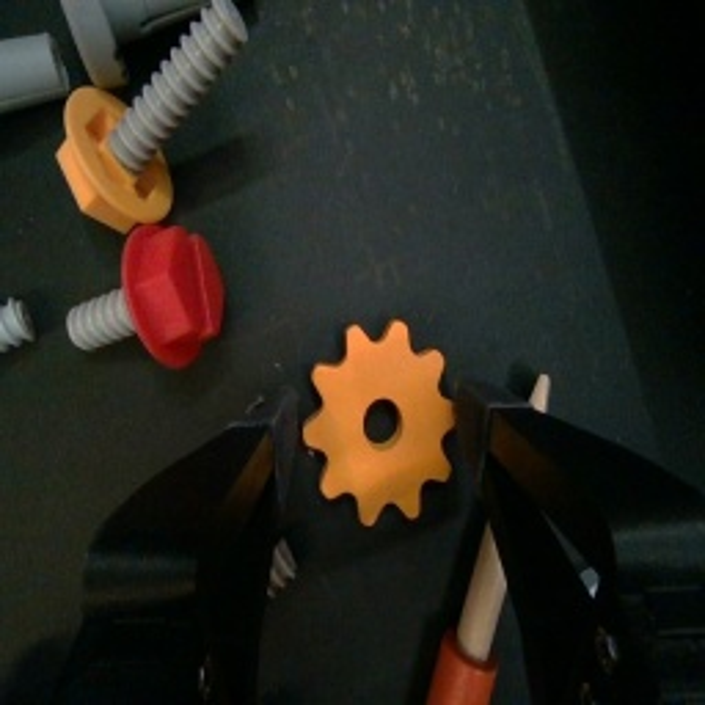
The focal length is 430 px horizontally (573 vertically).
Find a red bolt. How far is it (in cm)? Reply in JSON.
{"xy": [172, 296], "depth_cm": 11.2}
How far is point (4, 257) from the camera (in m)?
0.135
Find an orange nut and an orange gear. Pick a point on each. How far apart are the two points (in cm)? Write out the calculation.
Orange nut: at (100, 188), depth ≈ 11.3 cm
Orange gear: at (392, 472), depth ≈ 14.3 cm
Difference across the image ≈ 10.1 cm
Depth difference = 14.3 − 11.3 = 3.0 cm
Total distance = √(difference across the image² + depth difference²) = √(10.1² + 3.0²) = 10.5 cm
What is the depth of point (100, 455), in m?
0.139
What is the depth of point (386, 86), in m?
0.146
